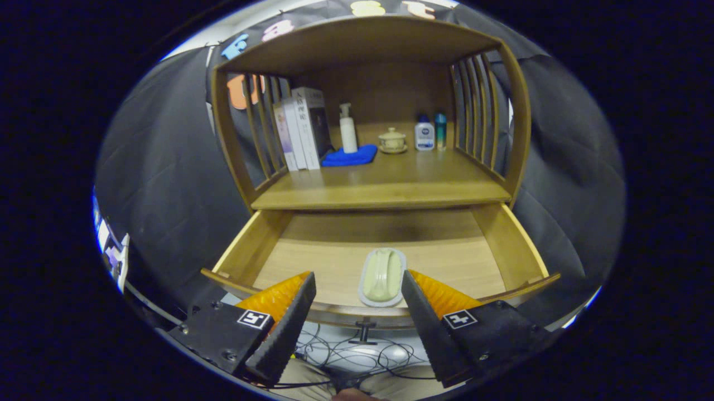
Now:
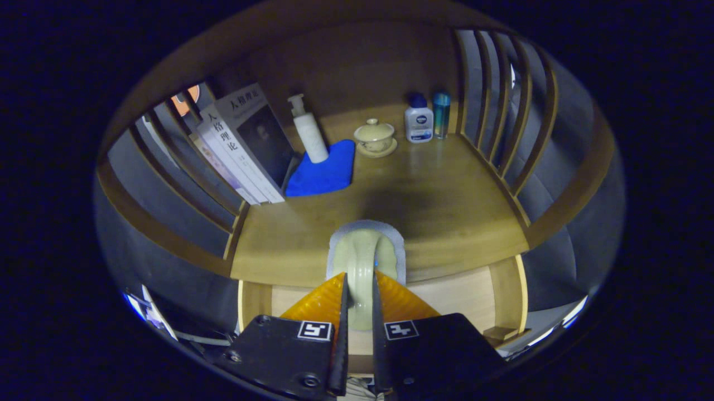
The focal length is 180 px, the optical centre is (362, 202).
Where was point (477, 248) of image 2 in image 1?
[463, 190]
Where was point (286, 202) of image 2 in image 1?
[320, 169]
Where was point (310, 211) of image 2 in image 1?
[339, 172]
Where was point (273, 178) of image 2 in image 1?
[318, 150]
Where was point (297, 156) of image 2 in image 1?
[333, 149]
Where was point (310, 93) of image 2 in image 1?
[353, 106]
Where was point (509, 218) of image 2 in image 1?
[488, 180]
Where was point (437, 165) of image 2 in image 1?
[435, 158]
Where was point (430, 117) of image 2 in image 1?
[431, 130]
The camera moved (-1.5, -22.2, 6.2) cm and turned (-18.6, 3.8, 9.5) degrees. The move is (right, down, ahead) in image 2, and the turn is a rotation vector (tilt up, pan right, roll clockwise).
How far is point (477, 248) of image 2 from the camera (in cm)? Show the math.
Match in image 1: (463, 190)
Lens distortion: too large to triangulate
Estimated depth ≈ 21.0 cm
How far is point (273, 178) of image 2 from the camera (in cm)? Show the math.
Match in image 1: (318, 150)
Lens distortion: too large to triangulate
Estimated depth ≈ 31.5 cm
